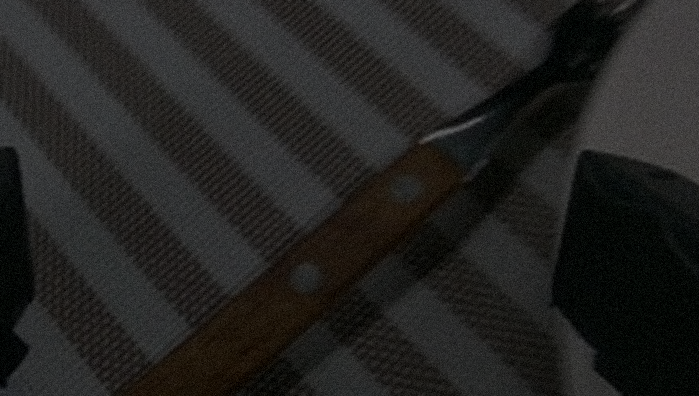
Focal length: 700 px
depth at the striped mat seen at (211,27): 18.3 cm
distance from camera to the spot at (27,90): 17.6 cm
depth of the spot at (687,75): 14.3 cm
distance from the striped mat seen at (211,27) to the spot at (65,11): 4.3 cm
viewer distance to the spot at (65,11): 18.5 cm
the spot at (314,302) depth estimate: 14.7 cm
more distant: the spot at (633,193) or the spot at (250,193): the spot at (250,193)
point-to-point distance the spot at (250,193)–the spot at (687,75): 9.4 cm
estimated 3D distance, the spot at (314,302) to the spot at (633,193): 7.3 cm
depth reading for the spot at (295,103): 17.5 cm
